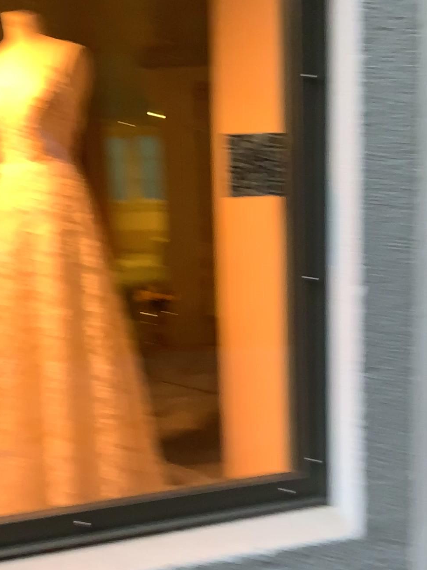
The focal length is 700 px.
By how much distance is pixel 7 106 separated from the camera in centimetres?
219

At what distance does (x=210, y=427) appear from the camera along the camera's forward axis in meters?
3.56

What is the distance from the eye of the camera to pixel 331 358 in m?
1.66

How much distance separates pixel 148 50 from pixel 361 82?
3.19 meters

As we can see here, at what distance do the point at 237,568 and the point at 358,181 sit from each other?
946 millimetres

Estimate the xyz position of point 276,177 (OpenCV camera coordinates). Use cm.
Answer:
(16, -27, 176)

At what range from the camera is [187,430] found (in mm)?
3508

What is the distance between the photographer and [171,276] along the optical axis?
4.76 metres

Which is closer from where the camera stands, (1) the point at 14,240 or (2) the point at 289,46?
(2) the point at 289,46

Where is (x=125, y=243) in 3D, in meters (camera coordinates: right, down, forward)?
(-0.59, -0.28, 4.68)

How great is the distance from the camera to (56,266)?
2.25 metres

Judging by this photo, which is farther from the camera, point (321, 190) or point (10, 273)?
point (10, 273)

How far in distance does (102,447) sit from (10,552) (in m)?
0.77

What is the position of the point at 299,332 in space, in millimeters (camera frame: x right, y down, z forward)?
(216, 119, 1763)

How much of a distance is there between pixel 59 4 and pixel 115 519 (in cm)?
318

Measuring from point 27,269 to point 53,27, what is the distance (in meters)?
2.47

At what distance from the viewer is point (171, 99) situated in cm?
469

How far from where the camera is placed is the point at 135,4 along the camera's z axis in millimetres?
4386

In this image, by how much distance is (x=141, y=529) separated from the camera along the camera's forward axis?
5.62 ft

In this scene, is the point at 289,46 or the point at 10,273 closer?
the point at 289,46

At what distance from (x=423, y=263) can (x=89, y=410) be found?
1226 millimetres
